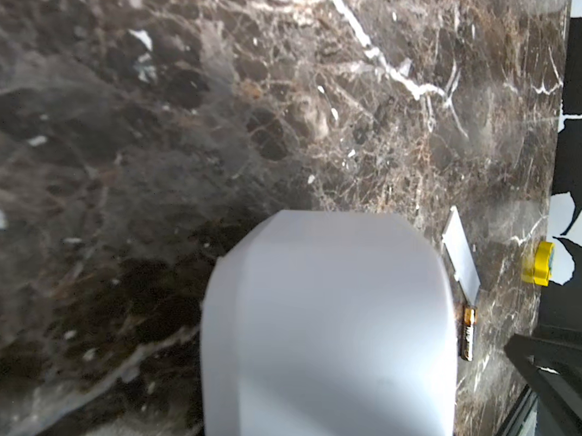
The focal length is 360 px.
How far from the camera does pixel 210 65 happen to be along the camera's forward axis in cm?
11.3

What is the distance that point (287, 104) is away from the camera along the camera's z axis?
136mm

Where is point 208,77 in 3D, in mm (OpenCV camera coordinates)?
(-24, -40, 113)

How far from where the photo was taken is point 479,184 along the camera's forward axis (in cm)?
29.3

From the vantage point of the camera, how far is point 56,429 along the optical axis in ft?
0.307

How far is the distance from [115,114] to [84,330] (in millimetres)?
52

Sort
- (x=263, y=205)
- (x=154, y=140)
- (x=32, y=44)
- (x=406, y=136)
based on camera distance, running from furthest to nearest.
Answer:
(x=406, y=136) → (x=263, y=205) → (x=154, y=140) → (x=32, y=44)

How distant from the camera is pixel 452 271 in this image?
0.883 feet

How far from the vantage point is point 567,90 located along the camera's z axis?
0.555m

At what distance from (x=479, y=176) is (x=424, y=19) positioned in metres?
0.140

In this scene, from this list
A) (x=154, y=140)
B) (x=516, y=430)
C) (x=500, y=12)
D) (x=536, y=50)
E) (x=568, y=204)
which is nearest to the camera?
(x=154, y=140)

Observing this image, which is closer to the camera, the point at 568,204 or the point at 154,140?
the point at 154,140

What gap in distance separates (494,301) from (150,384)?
1.166 feet

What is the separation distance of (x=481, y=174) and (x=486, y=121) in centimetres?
4.0

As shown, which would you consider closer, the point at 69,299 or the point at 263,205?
the point at 69,299

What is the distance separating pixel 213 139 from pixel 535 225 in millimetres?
489

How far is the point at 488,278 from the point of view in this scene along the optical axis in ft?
1.106

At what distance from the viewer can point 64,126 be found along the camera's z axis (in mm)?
89

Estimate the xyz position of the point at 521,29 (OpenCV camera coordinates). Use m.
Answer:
(0.217, -0.167, 0.332)

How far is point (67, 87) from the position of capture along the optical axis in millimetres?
88

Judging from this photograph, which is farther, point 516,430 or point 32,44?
point 516,430

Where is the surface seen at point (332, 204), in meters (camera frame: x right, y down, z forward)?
(0.019, -0.005, 0.161)

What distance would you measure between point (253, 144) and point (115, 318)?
0.065 meters
